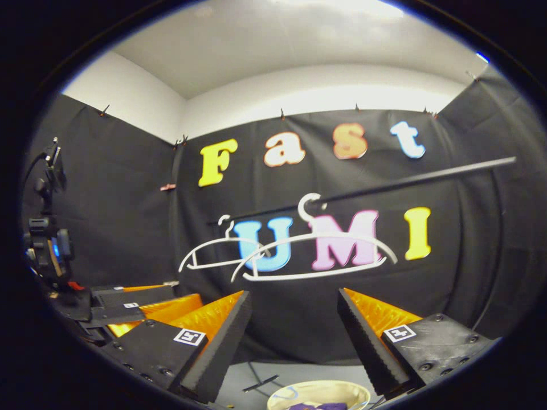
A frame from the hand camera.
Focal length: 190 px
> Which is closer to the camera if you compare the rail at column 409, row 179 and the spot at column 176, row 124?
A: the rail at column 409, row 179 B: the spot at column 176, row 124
A
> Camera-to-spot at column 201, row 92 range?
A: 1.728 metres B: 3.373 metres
A
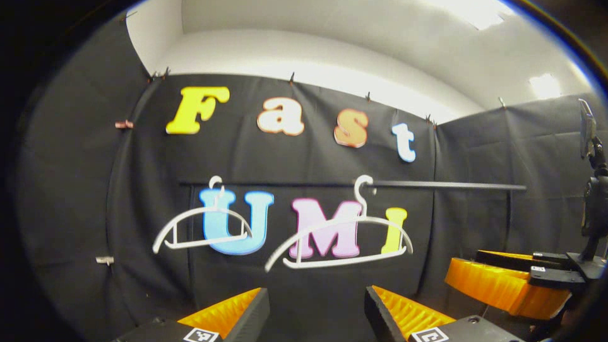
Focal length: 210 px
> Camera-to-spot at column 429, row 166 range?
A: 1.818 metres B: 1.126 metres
B
